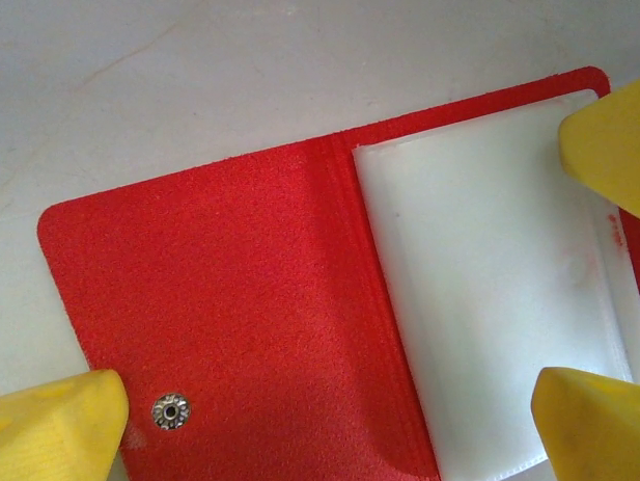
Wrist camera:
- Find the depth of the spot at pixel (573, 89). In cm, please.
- I'd estimate 12.3 cm.
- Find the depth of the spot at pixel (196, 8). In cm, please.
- I'd estimate 10.1 cm.
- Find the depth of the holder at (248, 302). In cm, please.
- I'd estimate 10.4 cm.
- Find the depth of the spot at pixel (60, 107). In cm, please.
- I'd estimate 9.6 cm.
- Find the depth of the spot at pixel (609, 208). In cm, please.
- I'd estimate 12.6 cm.
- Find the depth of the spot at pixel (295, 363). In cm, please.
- I'd estimate 10.7 cm.
